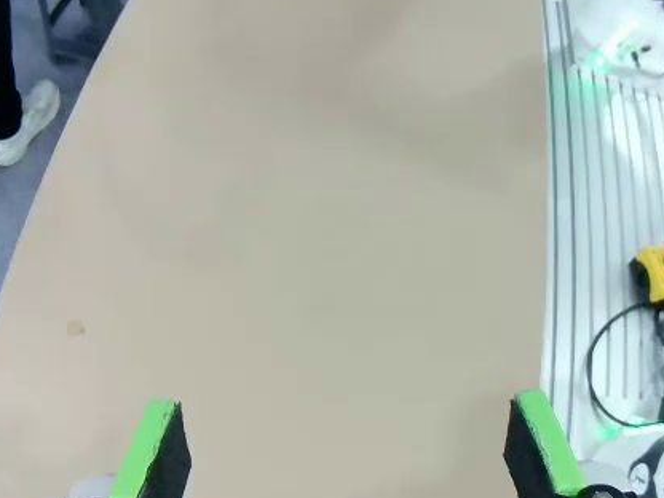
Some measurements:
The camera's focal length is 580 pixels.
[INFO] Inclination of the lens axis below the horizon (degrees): 67 deg
